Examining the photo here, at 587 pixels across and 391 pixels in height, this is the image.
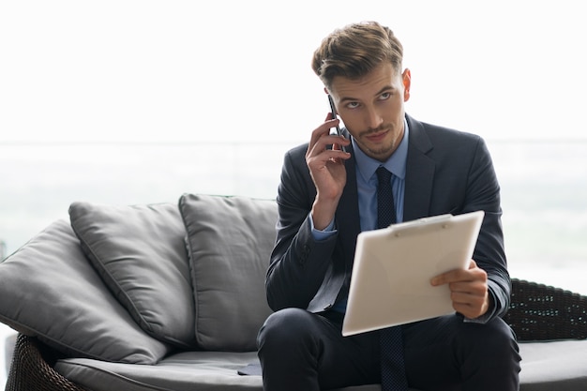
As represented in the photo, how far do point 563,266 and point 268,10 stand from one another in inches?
150

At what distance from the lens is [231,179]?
17.7 feet

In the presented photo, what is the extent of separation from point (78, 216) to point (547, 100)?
16.7 ft

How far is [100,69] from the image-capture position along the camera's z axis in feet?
21.5

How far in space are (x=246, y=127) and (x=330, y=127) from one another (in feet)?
14.6

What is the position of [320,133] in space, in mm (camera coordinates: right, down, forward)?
(71, -164, 2250)

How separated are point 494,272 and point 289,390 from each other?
0.61 metres

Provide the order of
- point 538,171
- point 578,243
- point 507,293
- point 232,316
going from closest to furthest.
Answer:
point 507,293 → point 232,316 → point 538,171 → point 578,243

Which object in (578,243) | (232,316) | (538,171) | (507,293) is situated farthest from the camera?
(578,243)

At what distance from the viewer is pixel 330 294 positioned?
229 centimetres

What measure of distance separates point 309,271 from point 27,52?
4979 mm

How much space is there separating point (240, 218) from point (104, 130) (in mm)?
4048

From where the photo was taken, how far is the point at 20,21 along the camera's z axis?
6.40m

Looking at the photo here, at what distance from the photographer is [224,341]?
2760 mm

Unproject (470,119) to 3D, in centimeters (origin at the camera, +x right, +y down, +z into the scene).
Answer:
(141, -61, 678)

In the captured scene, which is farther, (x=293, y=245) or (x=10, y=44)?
(x=10, y=44)

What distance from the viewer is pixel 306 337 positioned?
6.75 ft

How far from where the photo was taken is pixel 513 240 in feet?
29.1

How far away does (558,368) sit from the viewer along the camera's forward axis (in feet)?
7.63

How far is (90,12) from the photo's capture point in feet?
21.0

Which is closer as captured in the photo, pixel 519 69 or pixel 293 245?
pixel 293 245

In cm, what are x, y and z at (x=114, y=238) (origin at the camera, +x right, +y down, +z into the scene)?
(-59, 14, 282)

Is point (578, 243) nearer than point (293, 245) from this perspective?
No
